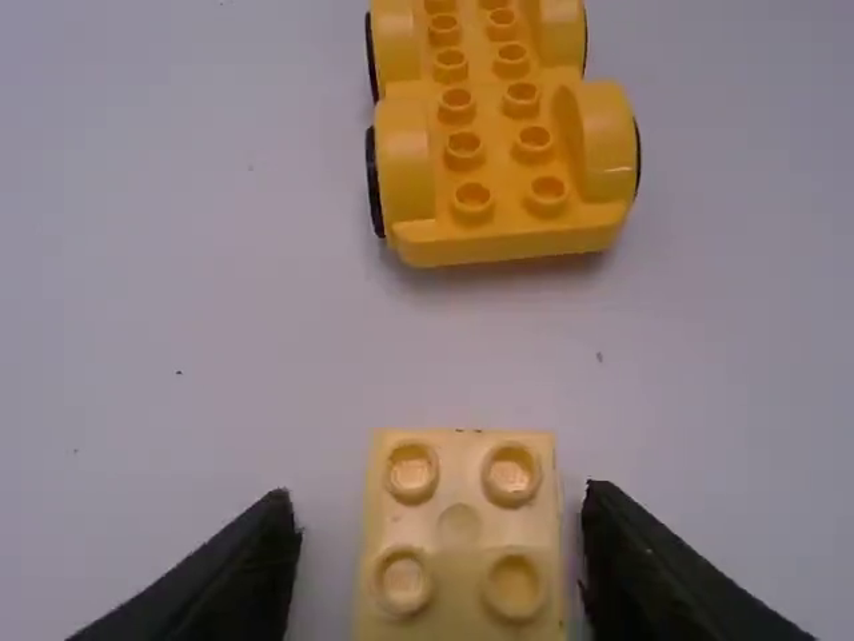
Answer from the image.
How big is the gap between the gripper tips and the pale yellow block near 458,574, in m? The gap from the gripper tips to the pale yellow block near 458,574 is around 0.016 meters.
